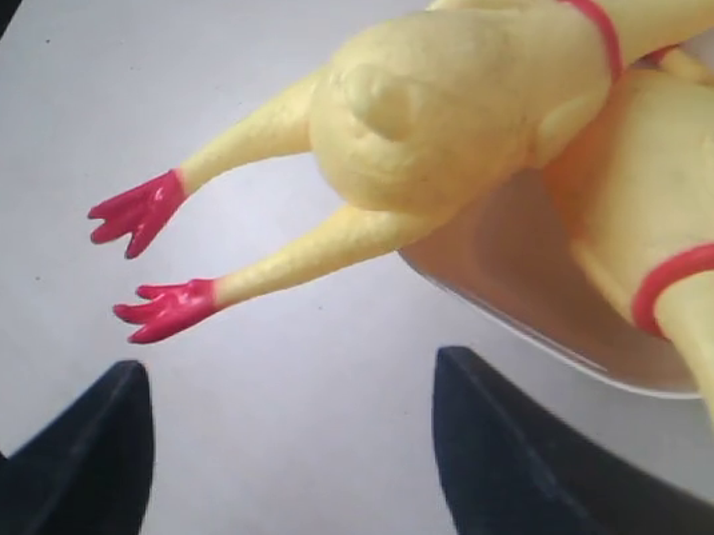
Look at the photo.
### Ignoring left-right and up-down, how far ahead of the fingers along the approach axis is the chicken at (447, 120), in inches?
around 5.0 inches

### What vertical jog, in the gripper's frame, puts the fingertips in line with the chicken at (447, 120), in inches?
up by 1.1 inches

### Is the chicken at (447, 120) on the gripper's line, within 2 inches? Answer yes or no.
no

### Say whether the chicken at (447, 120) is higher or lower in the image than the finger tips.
higher

